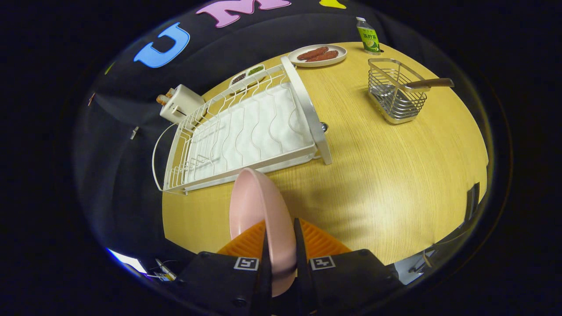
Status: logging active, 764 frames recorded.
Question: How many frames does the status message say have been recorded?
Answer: 764 frames

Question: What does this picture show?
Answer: It shows a gripper holding a dish near a drying rack on a wooden table.

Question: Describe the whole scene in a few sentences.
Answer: A gripper holds a piece of dishware over a wooden table seen through a wide, round lens. On the table are a white dish rack, a wire basket with a handle, a plate of reddish-brown food and a bottle. Large colourful letters are on the dark surface behind the table.

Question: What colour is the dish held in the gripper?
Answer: The dish in the gripper is pink.

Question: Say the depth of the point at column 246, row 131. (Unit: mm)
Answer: 311 mm

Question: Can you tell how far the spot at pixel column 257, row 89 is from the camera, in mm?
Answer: 353 mm

